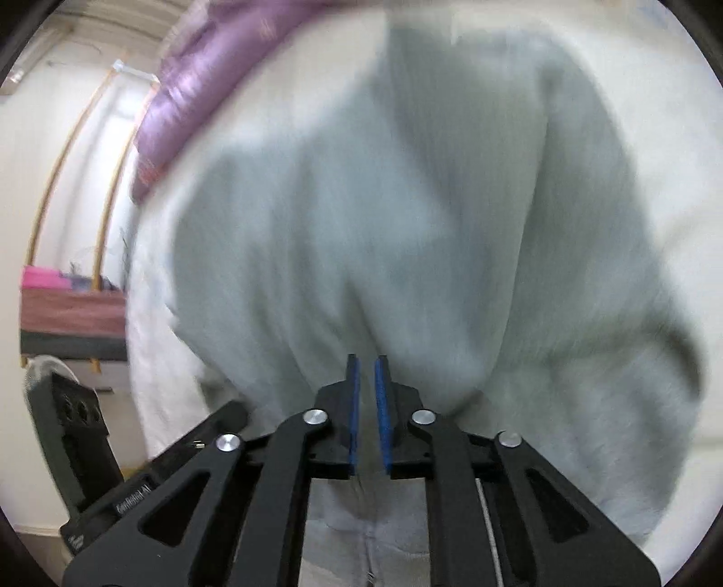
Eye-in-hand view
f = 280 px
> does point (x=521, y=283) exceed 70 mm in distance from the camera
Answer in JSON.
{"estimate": true}
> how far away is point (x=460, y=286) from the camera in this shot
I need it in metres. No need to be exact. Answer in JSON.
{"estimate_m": 0.14}
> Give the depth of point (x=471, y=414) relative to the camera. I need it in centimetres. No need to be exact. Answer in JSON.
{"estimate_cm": 14}
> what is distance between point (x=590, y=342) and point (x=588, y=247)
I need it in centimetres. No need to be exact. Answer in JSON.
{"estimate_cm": 5}
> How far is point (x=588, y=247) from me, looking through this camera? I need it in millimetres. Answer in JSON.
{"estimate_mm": 113}
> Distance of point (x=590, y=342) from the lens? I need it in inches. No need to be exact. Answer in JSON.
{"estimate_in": 4}
